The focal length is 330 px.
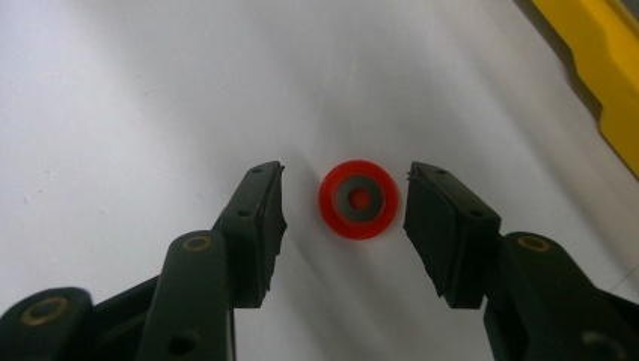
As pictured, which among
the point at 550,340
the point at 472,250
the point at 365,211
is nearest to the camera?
the point at 550,340

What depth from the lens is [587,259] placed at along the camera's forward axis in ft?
0.429

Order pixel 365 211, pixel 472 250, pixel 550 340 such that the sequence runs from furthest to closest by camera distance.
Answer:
1. pixel 365 211
2. pixel 472 250
3. pixel 550 340

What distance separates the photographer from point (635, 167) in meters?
0.130

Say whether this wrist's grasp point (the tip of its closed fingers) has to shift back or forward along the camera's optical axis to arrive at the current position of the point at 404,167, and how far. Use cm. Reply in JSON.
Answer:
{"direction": "forward", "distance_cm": 1.9}

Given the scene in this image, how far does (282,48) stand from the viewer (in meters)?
0.133

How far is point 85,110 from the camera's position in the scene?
0.414 ft

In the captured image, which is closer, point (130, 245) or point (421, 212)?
point (421, 212)

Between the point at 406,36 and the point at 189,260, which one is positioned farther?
the point at 406,36

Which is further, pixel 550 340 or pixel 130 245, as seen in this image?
pixel 130 245

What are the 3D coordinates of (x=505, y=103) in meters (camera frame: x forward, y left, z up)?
(0.135, -0.078, 0.032)

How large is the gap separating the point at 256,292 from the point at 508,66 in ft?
0.441

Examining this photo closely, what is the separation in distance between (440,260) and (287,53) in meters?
0.099

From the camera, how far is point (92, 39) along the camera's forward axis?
12.9 centimetres

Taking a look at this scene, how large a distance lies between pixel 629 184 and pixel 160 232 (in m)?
0.188

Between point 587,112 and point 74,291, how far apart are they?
18.1cm

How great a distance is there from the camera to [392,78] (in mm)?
134

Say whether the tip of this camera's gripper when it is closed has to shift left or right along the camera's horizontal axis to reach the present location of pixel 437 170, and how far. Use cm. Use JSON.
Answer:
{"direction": "right", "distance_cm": 2.6}

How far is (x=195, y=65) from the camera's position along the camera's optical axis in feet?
0.428

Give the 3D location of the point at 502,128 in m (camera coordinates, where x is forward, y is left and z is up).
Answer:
(0.134, -0.076, 0.021)

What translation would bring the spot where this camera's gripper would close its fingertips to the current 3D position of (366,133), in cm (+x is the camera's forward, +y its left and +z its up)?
(1.9, -1.0, 2.6)

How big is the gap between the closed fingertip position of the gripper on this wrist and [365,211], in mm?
12

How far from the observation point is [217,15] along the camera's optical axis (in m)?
0.133

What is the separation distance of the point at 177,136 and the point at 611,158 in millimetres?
176

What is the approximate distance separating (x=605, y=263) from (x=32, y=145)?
9.03 inches

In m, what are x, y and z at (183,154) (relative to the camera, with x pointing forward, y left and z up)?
(0.127, 0.053, 0.010)

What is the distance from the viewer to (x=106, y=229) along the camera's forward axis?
0.402 feet
